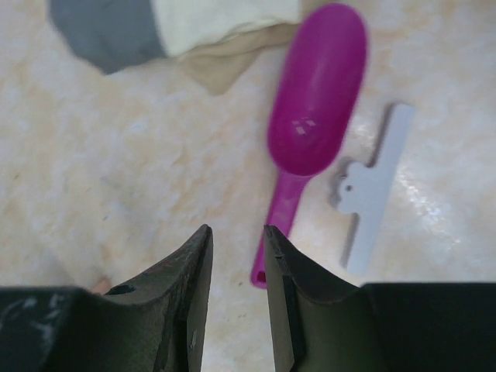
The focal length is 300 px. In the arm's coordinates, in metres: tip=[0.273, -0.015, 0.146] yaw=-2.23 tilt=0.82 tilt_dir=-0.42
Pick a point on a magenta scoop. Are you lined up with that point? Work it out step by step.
Magenta scoop: pixel (324, 67)
Going straight down, the gripper lands at: (273, 203)
Gap right in the image ~ 0.038 m
Gap up in the image ~ 0.099 m
Image right, in the arm's axes = (cos(yaw), sin(yaw)) = (cos(-2.23), sin(-2.23)) = (-0.612, -0.790)
Image up, in the arm's axes = (-sin(yaw), cos(yaw)) = (0.790, -0.612)
Move = gap right * image right + gap up * image up = 0.038 * (-0.612, -0.790) + 0.099 * (0.790, -0.612) = (0.055, -0.091) m
New position = tip + move = (0.273, -0.015) + (0.055, -0.091) = (0.328, -0.106) m
Length of the move = sqrt(0.055**2 + (-0.091)**2) = 0.106 m
Lined up (within 0.02 m)? 0.106 >= 0.02, so no
